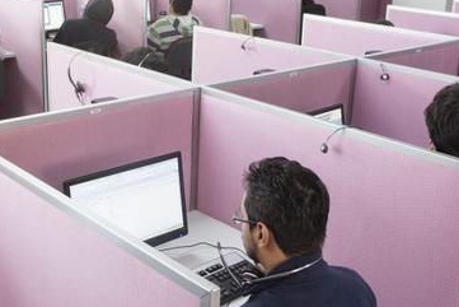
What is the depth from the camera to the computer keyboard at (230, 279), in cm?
207.4
